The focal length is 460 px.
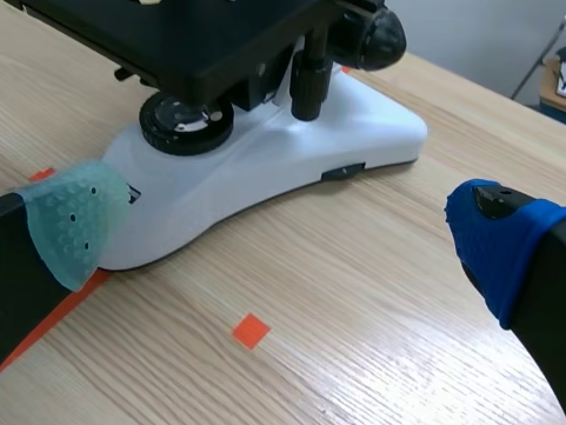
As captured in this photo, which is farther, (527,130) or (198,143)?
(527,130)

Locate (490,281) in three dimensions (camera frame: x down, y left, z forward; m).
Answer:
(0.016, -0.048, 0.104)

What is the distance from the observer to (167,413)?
290 mm

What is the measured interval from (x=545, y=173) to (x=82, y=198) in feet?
1.489

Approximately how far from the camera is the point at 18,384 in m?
0.295

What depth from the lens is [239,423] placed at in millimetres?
289

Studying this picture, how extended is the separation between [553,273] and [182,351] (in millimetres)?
268

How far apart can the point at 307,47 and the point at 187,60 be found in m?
0.107

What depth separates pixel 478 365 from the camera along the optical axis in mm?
318

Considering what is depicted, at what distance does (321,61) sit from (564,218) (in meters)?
0.229

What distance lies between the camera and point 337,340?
0.323 meters

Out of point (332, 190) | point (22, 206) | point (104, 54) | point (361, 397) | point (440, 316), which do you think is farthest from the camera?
point (332, 190)

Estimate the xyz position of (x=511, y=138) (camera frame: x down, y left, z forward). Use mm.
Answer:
(-78, -242, 466)

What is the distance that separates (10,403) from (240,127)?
0.731 feet

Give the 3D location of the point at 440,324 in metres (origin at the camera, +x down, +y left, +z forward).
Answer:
(0.082, -0.116, 0.335)

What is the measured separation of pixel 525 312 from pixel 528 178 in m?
0.390

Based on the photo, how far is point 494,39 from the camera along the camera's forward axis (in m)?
1.282

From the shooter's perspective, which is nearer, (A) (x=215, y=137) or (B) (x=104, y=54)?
(B) (x=104, y=54)

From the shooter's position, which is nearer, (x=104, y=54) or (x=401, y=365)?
(x=104, y=54)

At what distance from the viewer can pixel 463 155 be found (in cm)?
44.4

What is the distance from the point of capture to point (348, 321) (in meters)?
0.332

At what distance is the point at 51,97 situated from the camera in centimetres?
45.0

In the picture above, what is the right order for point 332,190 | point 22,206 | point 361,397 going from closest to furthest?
point 22,206 → point 361,397 → point 332,190
